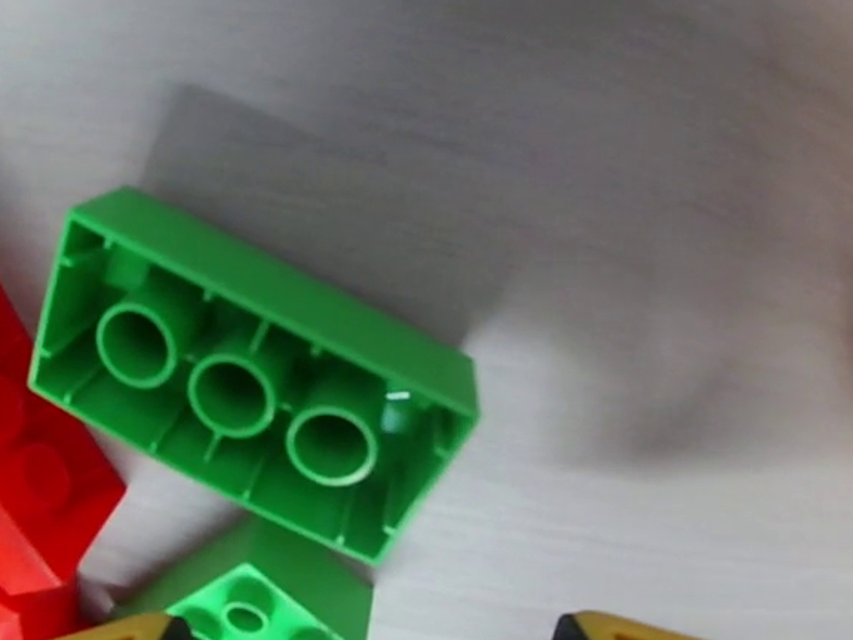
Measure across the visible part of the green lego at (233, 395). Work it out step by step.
Physical size: about 3.6 cm
Edges: (193, 475), (297, 270)
Size in pixels = sqrt((297 - 193)^2 + (475 - 270)^2) = 230 px
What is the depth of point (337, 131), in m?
0.092
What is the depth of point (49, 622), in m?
0.119
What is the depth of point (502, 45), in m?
0.085
